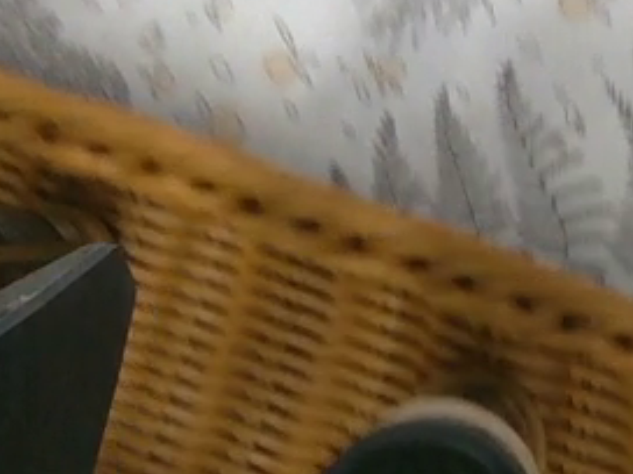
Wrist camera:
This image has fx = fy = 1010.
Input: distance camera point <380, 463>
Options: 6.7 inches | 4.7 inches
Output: 6.7 inches
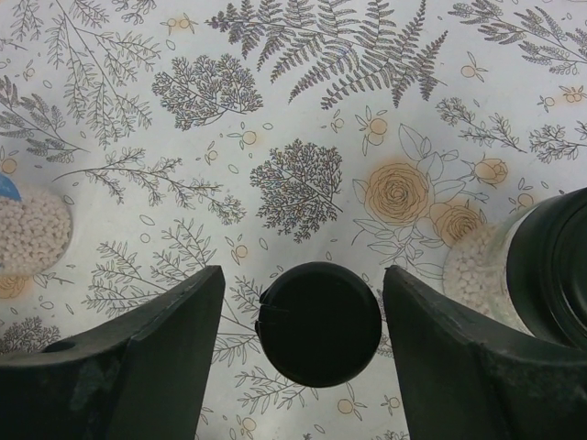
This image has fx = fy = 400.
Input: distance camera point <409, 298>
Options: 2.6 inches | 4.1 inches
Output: 4.1 inches
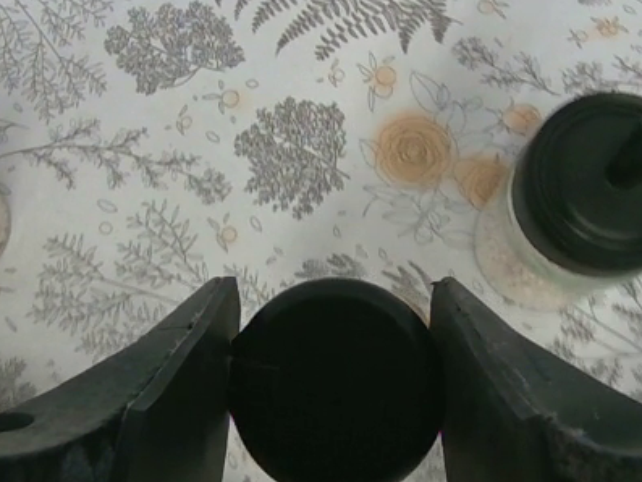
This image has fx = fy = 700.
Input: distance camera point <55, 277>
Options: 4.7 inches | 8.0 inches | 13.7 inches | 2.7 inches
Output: 13.7 inches
